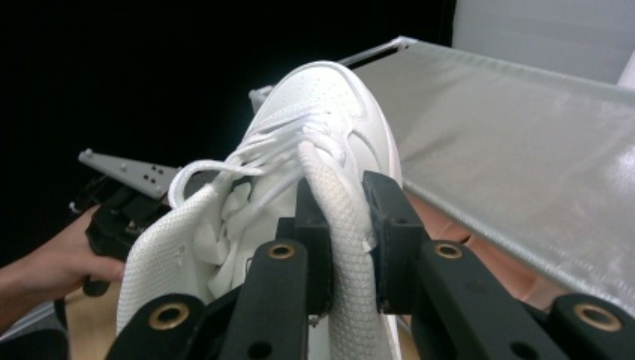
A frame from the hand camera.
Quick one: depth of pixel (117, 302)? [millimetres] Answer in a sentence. Measured from the camera, pixel (117, 302) is 405 millimetres away.
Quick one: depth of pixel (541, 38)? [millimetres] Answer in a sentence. Measured from the camera, pixel (541, 38) is 1385 millimetres away.
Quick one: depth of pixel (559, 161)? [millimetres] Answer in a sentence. Measured from the camera, pixel (559, 161) is 255 millimetres away.
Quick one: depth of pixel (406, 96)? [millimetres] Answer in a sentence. Measured from the camera, pixel (406, 96) is 362 millimetres away.
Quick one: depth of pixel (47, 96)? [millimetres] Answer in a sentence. Measured from the camera, pixel (47, 96) is 798 millimetres away.
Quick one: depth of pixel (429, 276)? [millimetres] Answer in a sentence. Measured from the camera, pixel (429, 276) is 67 millimetres away.
